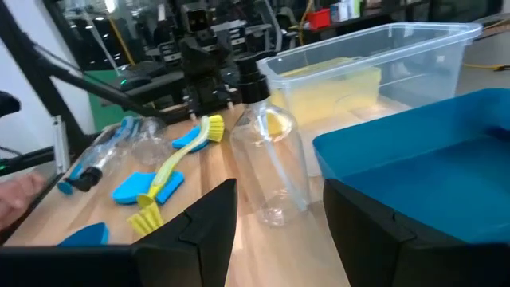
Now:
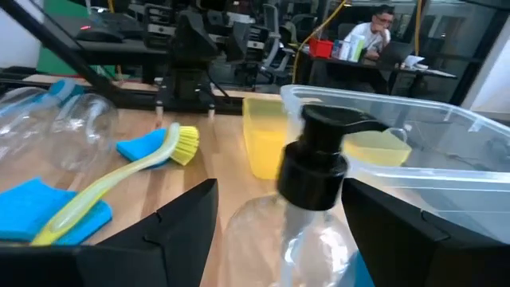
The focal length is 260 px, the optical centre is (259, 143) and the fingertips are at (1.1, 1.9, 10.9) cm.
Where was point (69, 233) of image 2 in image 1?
[163, 188]
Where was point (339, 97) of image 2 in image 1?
[306, 50]
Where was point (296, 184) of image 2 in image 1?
[247, 92]
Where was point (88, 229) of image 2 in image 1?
[173, 185]
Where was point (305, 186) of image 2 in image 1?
[250, 91]
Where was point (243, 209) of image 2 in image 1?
[237, 123]
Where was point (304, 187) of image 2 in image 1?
[250, 92]
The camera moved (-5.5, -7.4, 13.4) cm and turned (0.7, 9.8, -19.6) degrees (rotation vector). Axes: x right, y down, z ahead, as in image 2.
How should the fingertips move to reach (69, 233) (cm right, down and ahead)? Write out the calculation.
Same point in image 1: (163, 188)
Lens distortion: small
Without the rotation = (163, 188) rotated by (-0.7, -9.8, 19.6) degrees = (98, 149)
Parallax in y = 149 - 233 = -84 px
Pixels from centre = 149 - 143 = 6 px
Depth = (focal length · move down - pixels from centre · move ahead) / parallax = (260 · (-7.4) - 6 · 13.4) / (-84) = (-1924 - 80.4) / (-84) = -2004.4 / (-84) = 23.9 cm
Right of the camera ≈ -17.8 cm
Down from the camera ≈ 8.3 cm
From the fingertips = (right, down, depth) - fingertips = (-17.8, 8.3, 23.9) - (1.1, 1.9, 10.9) = (-18.9, 6.4, 13.0) cm
Would the fingertips close on that exact spot? no
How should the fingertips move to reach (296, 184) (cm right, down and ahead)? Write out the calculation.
Same point in image 1: (247, 92)
Lens distortion: small
Without the rotation = (247, 92) rotated by (-0.7, -9.8, 19.6) degrees = (220, 86)
Parallax in y = 86 - 184 = -98 px
Pixels from centre = 86 - 143 = -57 px
Depth = (focal length · move down - pixels from centre · move ahead) / parallax = (260 · (-7.4) - (-57) · 13.4) / (-98) = (-1924 - (-763.8)) / (-98) = -1160.2 / (-98) = 11.8 cm
Right of the camera = (x - centre x) · depth / focal length = (296 - 259) · 11.8 / 260 = 1.7 cm
Down from the camera = (y - centre y) · depth / focal length = (184 - 143) · 11.8 / 260 = 1.9 cm
From the fingertips = (right, down, depth) - fingertips = (1.7, 1.9, 11.8) - (1.1, 1.9, 10.9) = (0.6, 0.0, 0.9) cm
Would the fingertips close on that exact spot? maybe
